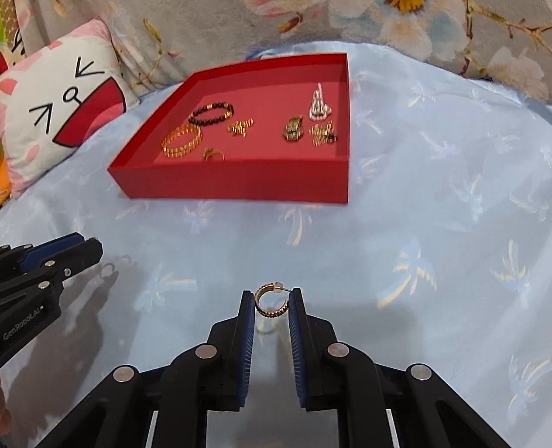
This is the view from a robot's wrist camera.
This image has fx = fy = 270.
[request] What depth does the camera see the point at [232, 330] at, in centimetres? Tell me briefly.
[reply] From where the picture was taken, the point at [232, 330] is about 8.8 centimetres away.
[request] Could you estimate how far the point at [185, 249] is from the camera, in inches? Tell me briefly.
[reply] Seen from the camera, the point at [185, 249] lies at a depth of 8.3 inches.
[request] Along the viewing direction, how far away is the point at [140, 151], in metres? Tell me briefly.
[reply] The distance between the lens and the point at [140, 151] is 0.290 metres.
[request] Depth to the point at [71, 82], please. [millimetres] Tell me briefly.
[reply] Seen from the camera, the point at [71, 82] lies at a depth of 393 millimetres.
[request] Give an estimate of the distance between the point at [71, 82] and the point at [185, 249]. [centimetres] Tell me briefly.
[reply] The point at [185, 249] lies at a distance from the point at [71, 82] of about 52.2 centimetres.
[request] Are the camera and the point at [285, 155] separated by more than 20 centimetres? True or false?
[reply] True
